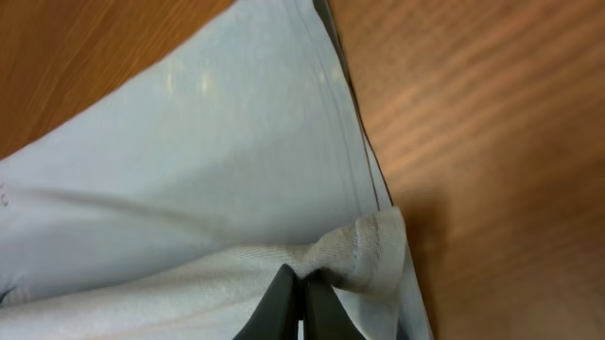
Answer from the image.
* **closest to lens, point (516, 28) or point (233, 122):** Point (516, 28).
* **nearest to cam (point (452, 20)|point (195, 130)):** Point (452, 20).
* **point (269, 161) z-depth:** 7.2 inches.
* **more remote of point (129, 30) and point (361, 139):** Point (129, 30).
